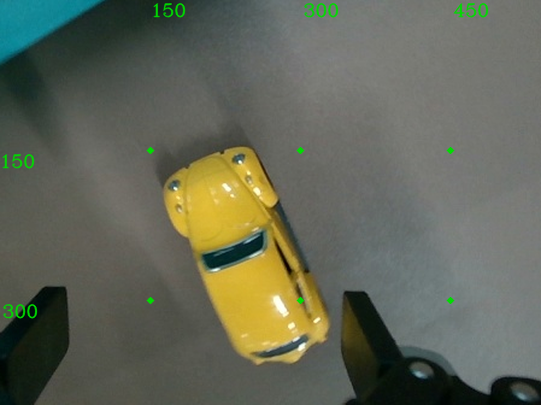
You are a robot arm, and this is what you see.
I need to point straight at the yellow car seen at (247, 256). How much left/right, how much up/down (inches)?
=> right: 0.6 inches, up: 0.5 inches
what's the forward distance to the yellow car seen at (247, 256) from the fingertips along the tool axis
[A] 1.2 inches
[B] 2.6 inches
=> [A] 1.2 inches
